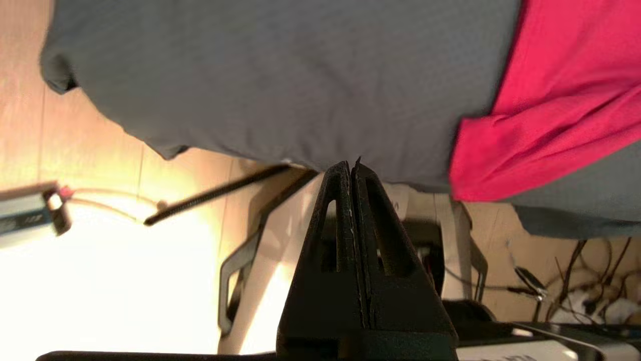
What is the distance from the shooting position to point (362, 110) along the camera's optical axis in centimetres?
26.9

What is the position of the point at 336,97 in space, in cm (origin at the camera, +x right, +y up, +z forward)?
(1.4, 6.8, 26.0)

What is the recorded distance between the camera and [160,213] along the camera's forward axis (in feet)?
2.514

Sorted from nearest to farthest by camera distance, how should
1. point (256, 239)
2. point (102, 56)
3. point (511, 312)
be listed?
point (102, 56) → point (256, 239) → point (511, 312)

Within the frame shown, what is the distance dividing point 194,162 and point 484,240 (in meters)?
0.829

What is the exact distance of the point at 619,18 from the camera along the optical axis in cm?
26.8

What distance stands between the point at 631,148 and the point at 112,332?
1.049 m

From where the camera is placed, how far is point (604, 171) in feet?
1.092

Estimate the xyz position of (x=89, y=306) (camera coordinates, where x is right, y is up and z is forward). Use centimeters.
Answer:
(-55.3, -29.6, 78.7)

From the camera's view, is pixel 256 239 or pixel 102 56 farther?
pixel 256 239

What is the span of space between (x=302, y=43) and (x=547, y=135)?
0.219m

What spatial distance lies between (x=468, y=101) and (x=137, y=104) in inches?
10.71

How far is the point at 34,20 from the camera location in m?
0.630

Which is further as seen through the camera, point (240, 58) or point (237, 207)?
point (237, 207)

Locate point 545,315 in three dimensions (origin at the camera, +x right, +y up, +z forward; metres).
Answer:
(0.752, -0.437, 1.069)

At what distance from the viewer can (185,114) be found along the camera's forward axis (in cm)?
26.8

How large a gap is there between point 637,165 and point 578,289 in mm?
960

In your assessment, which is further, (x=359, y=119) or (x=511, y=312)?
(x=511, y=312)

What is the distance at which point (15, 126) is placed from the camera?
664 mm

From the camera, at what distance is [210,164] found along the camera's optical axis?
76.3 cm

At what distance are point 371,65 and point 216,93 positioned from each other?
0.398 feet

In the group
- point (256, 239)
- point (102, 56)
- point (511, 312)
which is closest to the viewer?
point (102, 56)

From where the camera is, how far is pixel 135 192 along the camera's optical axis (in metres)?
0.744
